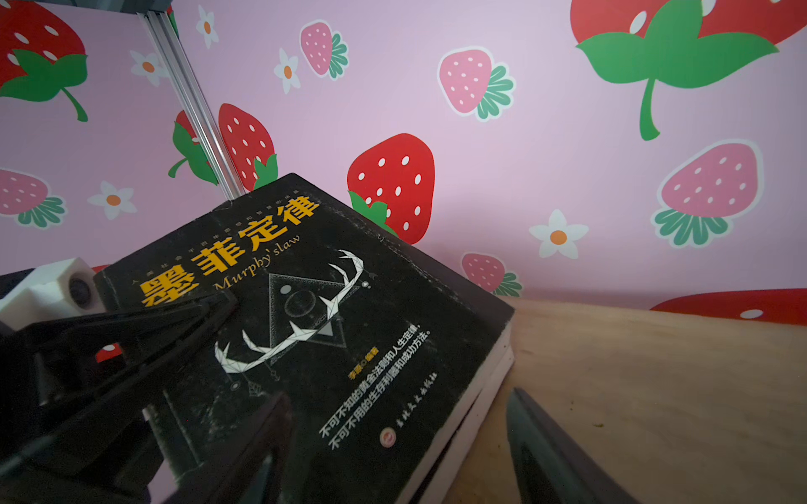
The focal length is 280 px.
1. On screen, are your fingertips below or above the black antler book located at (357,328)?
below
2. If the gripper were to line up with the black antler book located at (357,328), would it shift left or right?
left
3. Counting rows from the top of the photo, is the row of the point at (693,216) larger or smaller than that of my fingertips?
smaller
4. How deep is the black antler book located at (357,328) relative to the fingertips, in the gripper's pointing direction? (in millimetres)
54
